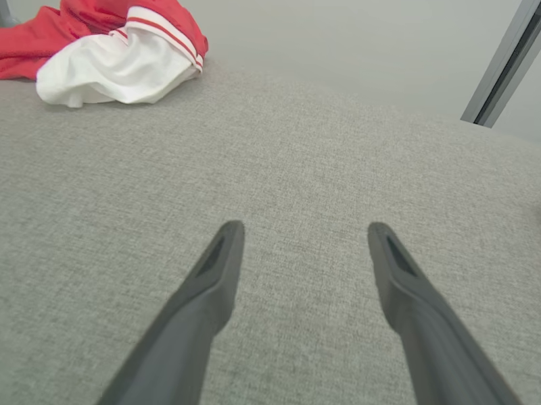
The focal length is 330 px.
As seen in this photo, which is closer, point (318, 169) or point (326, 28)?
point (318, 169)

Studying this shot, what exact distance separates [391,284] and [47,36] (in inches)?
14.69

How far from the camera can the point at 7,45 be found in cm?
31.6

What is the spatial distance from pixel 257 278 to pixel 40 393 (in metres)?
0.09

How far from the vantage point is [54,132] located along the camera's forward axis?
0.784 feet

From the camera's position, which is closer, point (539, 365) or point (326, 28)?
point (539, 365)

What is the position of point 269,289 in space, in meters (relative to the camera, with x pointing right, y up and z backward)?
(0.000, -0.042, -0.157)

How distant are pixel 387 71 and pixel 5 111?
1.865 ft

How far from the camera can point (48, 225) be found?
17.9 centimetres

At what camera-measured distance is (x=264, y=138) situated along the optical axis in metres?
0.25

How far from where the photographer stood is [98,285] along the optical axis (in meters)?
0.16

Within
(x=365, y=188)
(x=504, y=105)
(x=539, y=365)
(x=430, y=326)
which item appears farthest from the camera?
(x=504, y=105)

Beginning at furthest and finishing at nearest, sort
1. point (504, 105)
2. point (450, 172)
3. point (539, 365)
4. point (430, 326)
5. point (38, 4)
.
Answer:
point (38, 4), point (504, 105), point (450, 172), point (539, 365), point (430, 326)

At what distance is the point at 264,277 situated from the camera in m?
0.16

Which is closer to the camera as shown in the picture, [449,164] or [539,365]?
[539,365]

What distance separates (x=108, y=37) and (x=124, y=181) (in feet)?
0.51

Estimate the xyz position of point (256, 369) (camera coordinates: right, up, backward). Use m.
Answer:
(-0.005, -0.067, -0.132)

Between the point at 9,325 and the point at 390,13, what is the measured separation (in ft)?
2.08

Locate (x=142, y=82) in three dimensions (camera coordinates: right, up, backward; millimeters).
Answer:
(-97, 93, -269)

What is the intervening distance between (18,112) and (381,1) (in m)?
0.54

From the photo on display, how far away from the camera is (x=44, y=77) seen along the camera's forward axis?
26.2 cm

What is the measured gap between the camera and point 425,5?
0.52 meters

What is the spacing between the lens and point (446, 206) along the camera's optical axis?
21.1cm
